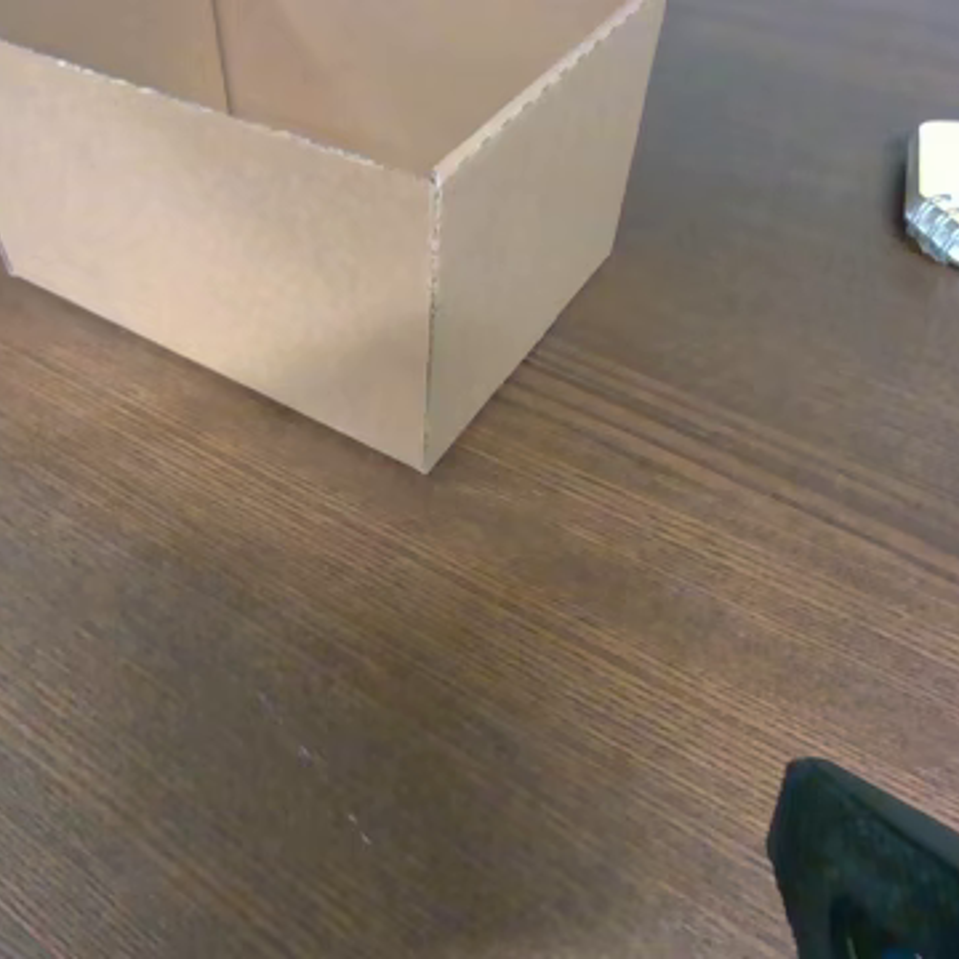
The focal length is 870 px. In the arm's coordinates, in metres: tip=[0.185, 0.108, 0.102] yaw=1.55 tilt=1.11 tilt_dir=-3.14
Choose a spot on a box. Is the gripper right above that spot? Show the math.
Box: at (289, 185)
Spot straight below the gripper: below the image
Error right in the image ~ -0.021 m
Error up in the image ~ 0.158 m
Image right, in the arm's axes = (cos(yaw), sin(yaw)) = (cos(1.55), sin(1.55)) = (0.021, 1.000)
Image up, in the arm's axes = (-sin(yaw), cos(yaw)) = (-1.000, 0.021)
Move = error right * image right + error up * image up = -0.021 * (0.021, 1.000) + 0.158 * (-1.000, 0.021) = (-0.158, -0.018) m
Goal = tip + move = (0.185, 0.108) + (-0.158, -0.018) = (0.027, 0.090) m
Length of the move = sqrt((-0.158)**2 + (-0.018)**2) = 0.159 m
Lined up (within 0.02 m)? 0.159 >= 0.02, so no
